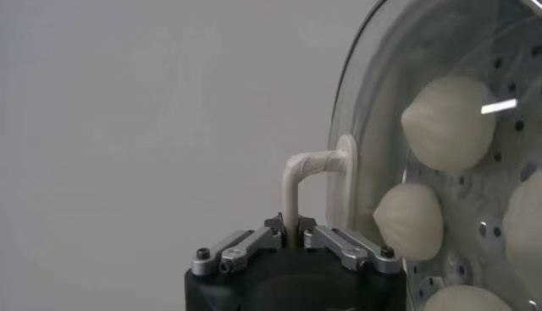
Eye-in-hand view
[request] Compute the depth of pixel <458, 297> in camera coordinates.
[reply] Roughly 7.4 in from the viewpoint.
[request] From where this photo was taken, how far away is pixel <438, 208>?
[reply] 9.9 in or so.
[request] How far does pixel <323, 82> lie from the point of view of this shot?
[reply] Looks like 21.1 in.
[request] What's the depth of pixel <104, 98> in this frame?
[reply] Looks like 19.7 in.
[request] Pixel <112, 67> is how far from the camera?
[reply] Roughly 19.9 in from the viewpoint.
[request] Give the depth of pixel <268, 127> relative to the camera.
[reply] The depth is 20.7 in.
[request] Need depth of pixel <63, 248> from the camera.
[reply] Close to 18.9 in.
